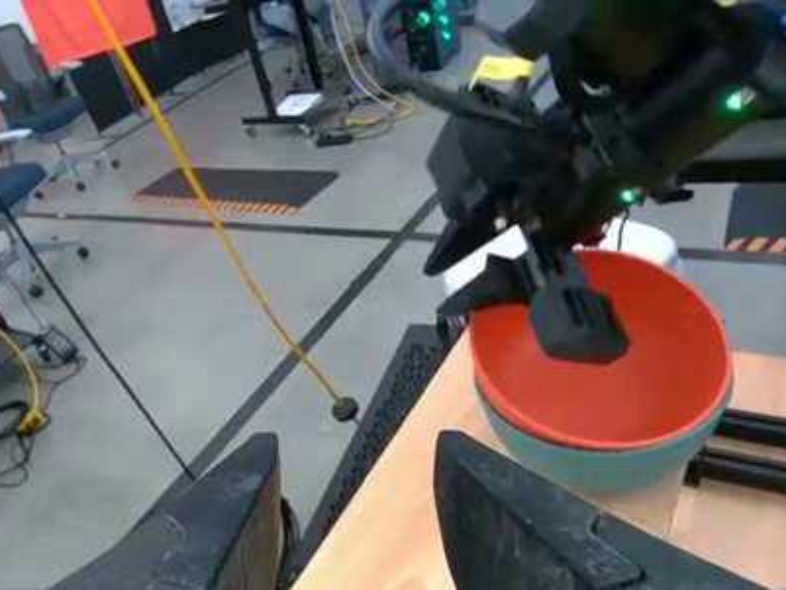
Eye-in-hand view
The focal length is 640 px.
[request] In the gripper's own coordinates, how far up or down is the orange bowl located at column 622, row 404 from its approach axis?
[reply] down 4.5 inches
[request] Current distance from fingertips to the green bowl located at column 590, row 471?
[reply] 12.0 inches
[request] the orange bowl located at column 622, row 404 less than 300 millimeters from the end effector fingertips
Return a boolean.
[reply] false
